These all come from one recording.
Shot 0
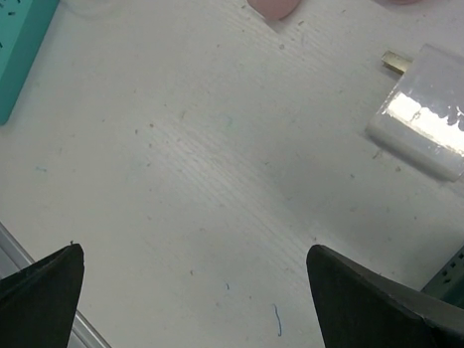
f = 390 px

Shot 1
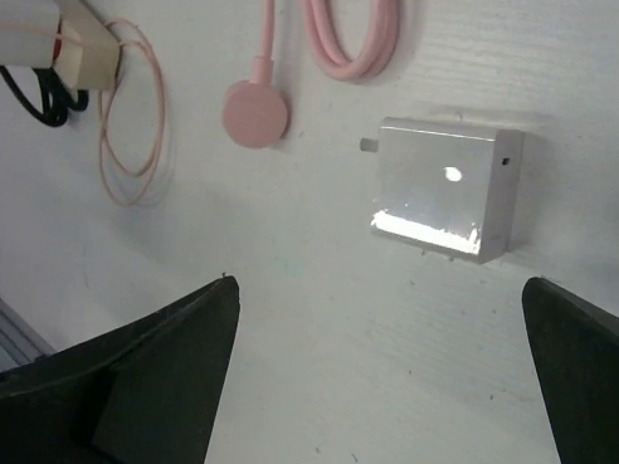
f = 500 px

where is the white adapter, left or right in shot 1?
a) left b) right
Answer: b)
